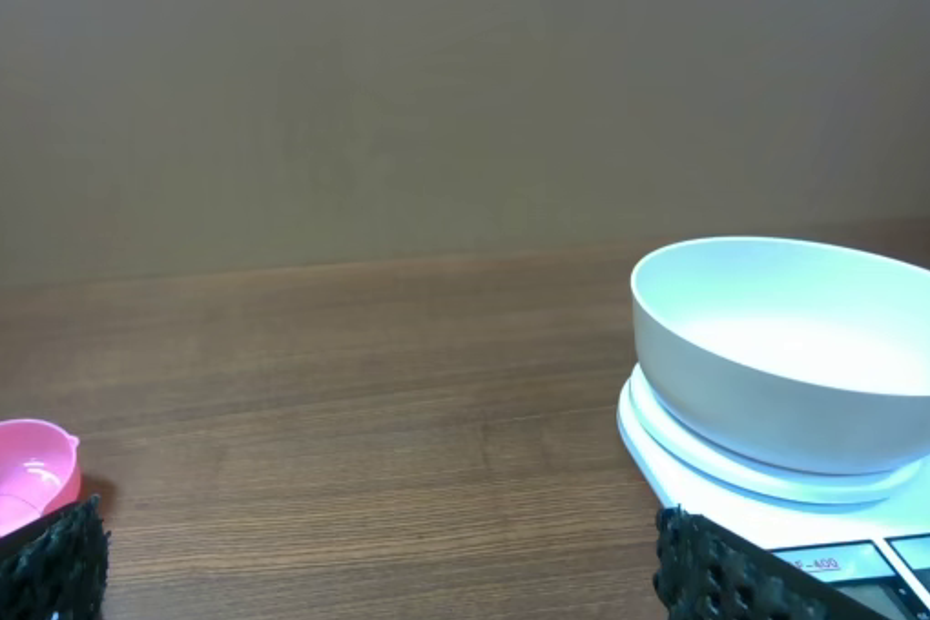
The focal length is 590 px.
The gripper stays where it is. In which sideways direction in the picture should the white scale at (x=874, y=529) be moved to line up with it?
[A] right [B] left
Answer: B
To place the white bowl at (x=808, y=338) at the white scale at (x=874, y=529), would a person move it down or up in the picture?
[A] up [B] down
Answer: B
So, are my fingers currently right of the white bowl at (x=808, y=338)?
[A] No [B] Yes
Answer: A
